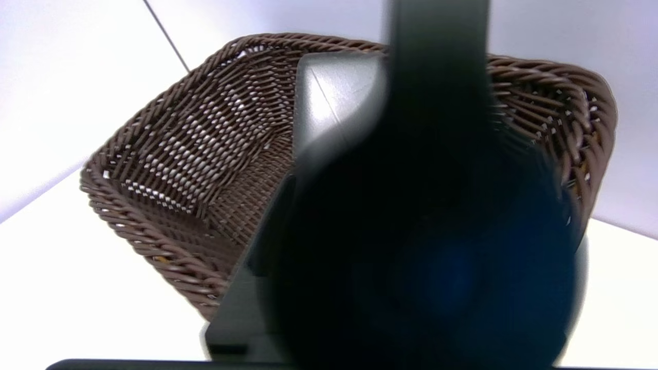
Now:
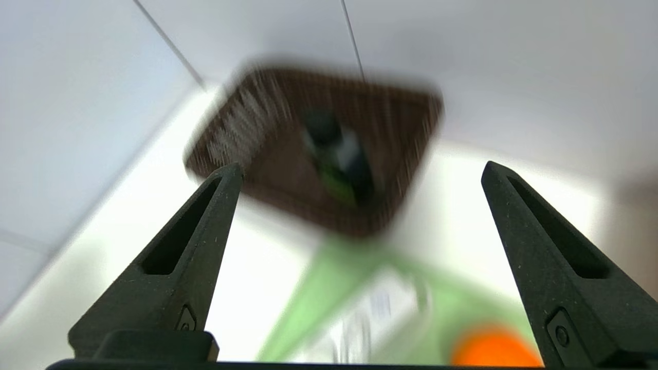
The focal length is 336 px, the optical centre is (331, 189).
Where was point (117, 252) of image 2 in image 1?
out of view
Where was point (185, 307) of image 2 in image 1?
on the gripper
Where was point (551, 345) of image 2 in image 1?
on the gripper
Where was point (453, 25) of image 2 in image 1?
out of view
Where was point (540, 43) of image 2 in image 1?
out of view
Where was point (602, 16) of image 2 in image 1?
out of view
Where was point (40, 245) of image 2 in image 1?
out of view
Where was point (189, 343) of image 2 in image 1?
on the gripper
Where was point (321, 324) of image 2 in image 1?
out of view
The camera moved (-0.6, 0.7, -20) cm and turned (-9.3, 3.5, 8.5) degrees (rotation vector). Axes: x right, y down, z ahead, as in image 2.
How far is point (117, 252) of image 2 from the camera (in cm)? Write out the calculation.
Same point in image 1: out of view, so can't triangulate
Depth by eye ≈ 51.6 cm
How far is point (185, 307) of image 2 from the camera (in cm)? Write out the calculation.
Same point in image 1: it moves with the camera, so can't triangulate
Depth by eye ≈ 8.0 cm
